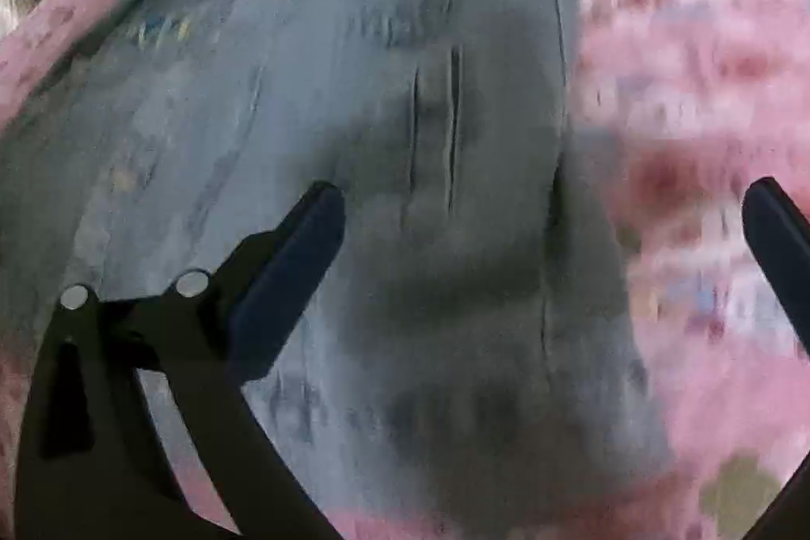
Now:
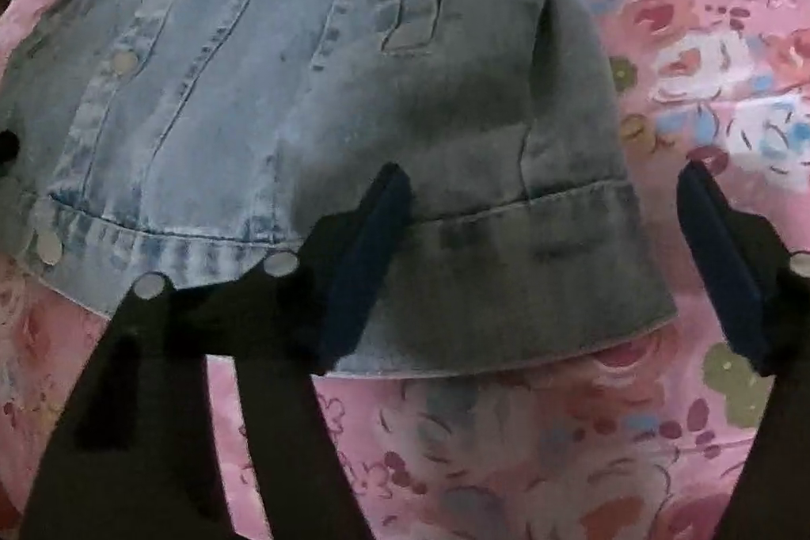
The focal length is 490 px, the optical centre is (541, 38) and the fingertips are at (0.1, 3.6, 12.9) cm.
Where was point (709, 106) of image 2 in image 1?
[709, 278]
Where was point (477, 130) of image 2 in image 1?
[497, 301]
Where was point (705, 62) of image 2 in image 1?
[706, 230]
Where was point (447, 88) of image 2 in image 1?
[468, 266]
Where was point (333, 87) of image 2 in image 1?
[353, 260]
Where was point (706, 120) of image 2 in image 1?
[705, 292]
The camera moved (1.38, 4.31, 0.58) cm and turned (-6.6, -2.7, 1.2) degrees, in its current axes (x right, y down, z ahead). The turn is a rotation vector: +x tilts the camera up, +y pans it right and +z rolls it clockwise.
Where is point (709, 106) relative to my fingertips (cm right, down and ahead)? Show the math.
In image 1: (709, 278)
Lens distortion: too large to triangulate
Estimated depth: about 15.2 cm
Right of the camera: about 5.5 cm
Down from the camera: about 2.2 cm
From the fingertips = (right, down, depth) - fingertips = (5.5, 2.2, 15.2) - (0.1, 3.6, 12.9) = (5.4, -1.4, 2.3) cm
Between the fingers? no
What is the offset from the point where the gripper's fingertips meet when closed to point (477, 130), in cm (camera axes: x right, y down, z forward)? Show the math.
In image 1: (497, 301)
Lens distortion: too large to triangulate
Estimated depth: about 14.4 cm
Right of the camera = (x - centre x) * depth / focal length = (477 - 541) * 14.4 / 490 = -1.9 cm
Down from the camera = (y - centre y) * depth / focal length = (130 - 38) * 14.4 / 490 = 2.7 cm
From the fingertips = (right, down, depth) - fingertips = (-1.9, 2.7, 14.4) - (0.1, 3.6, 12.9) = (-2.0, -0.9, 1.5) cm
Between the fingers? no
